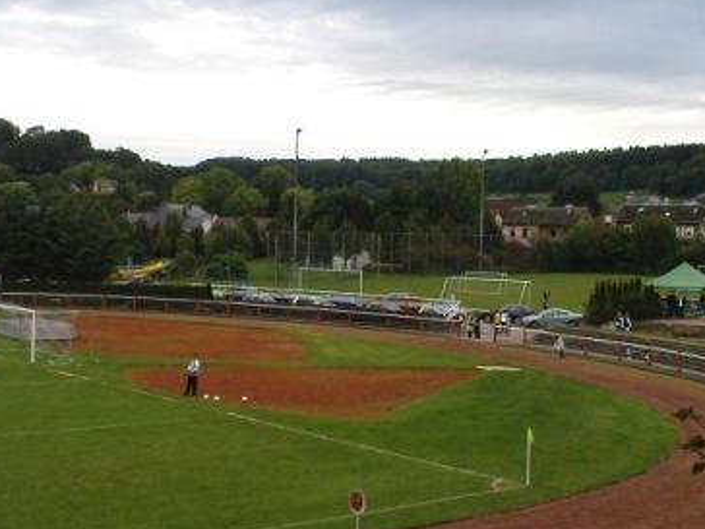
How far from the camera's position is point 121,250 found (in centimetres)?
7837

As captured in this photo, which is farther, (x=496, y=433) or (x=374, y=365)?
(x=374, y=365)

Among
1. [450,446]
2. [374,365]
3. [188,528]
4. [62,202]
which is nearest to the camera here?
[188,528]

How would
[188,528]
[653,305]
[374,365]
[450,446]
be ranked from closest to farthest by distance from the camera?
[188,528] → [450,446] → [374,365] → [653,305]

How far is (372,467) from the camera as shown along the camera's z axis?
24051mm

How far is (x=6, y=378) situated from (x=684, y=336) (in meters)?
32.8

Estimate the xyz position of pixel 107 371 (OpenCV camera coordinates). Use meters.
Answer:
(-8.99, 3.91, 38.95)

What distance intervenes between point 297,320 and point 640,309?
19246mm

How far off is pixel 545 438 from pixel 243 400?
30.3 feet

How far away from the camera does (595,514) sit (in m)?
21.0

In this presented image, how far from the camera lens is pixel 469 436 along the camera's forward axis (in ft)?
92.2

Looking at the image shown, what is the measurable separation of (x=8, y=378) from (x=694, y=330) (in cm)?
3363

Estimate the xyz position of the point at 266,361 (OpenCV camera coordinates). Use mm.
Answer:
(-3559, 3994, 44013)

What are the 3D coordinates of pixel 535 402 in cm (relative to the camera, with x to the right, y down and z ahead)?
(553, 416, 3265)

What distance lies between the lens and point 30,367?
3933cm

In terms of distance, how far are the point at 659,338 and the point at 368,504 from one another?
34156 mm

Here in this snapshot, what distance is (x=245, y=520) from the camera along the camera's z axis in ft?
63.4

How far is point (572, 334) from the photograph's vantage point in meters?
53.5

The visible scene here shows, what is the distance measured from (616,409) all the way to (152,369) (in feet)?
56.2

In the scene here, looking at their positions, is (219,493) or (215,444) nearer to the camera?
(219,493)

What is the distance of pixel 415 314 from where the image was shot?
61.5m

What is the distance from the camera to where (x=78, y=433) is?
2685 centimetres

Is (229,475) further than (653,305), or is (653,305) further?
(653,305)
